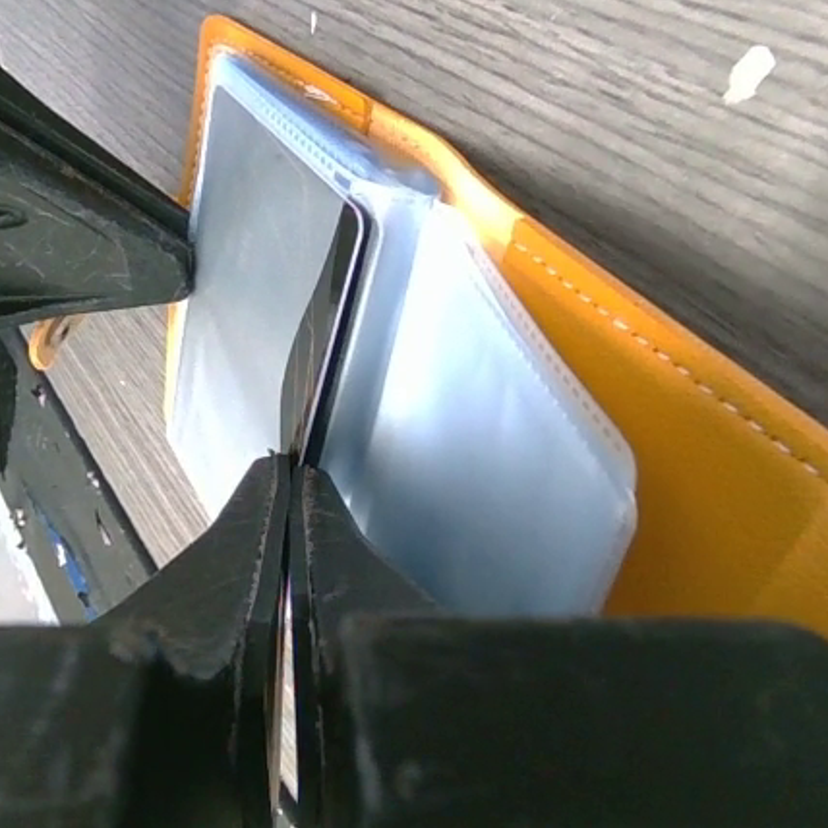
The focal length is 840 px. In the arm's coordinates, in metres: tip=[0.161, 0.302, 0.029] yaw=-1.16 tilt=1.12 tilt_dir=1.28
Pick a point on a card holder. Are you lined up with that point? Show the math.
Card holder: pixel (784, 532)
Going straight down, the gripper lands at: (352, 465)
Offset right in the image ≈ 0.080 m
Offset up in the image ≈ 0.018 m, ignoring height (the point only appears below the landing spot because of the viewpoint)
Image right, in the arm's axes = (cos(yaw), sin(yaw)) = (cos(-1.16), sin(-1.16)) = (0.399, -0.917)
Image up, in the arm's axes = (-sin(yaw), cos(yaw)) = (0.917, 0.399)
Move = offset right × image right + offset up × image up = 0.080 × (0.399, -0.917) + 0.018 × (0.917, 0.399) = (0.048, -0.066) m
Goal = tip + move = (0.161, 0.302) + (0.048, -0.066) = (0.209, 0.236) m
Length of the move = √(0.048² + (-0.066)²) = 0.082 m
Lined up (within 0.02 m)? 0.082 ≥ 0.02, so no
